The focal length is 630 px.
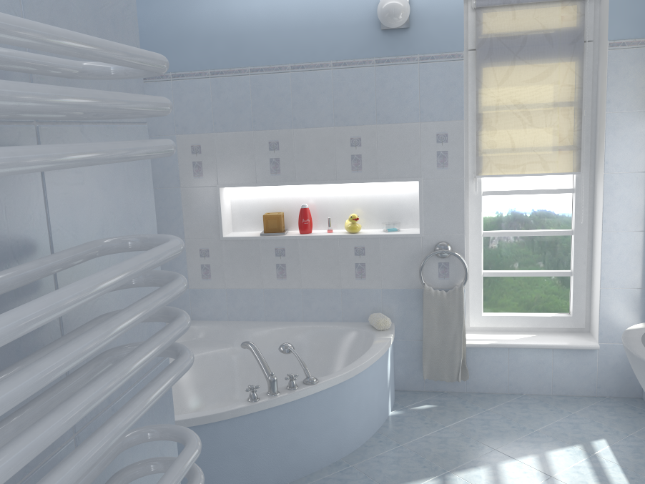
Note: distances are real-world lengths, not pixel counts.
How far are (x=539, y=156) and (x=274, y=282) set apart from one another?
1.79 metres

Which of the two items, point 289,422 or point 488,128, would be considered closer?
point 289,422

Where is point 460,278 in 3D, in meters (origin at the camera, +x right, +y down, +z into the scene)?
(0.83, 0.22, 3.84)

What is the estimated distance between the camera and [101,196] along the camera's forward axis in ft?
2.43

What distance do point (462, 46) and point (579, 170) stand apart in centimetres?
101

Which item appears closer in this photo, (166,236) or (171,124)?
(166,236)

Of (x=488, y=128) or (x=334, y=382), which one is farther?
(x=488, y=128)

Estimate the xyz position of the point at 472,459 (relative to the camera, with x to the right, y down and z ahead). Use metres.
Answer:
(0.75, 1.08, 3.17)

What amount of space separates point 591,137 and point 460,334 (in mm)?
1397

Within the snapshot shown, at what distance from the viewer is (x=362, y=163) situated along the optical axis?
12.5ft

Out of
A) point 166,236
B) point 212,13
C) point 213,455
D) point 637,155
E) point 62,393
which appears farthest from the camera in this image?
point 212,13

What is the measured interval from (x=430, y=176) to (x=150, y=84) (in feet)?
6.01

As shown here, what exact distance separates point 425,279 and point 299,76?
4.73 ft

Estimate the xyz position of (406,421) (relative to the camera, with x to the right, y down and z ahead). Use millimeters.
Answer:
(477, 1019, 3606)

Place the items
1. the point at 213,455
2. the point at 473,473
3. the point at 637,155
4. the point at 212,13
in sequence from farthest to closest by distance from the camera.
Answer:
the point at 212,13 > the point at 637,155 > the point at 473,473 > the point at 213,455

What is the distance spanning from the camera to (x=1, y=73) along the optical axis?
0.57 metres

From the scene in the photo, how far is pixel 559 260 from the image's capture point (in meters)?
3.92

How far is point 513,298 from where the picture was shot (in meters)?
4.01

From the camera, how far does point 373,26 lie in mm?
3672

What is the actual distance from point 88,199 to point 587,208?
3623 mm

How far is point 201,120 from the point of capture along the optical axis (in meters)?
3.95

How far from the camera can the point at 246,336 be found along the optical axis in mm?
3940

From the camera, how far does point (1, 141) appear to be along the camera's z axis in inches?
22.5
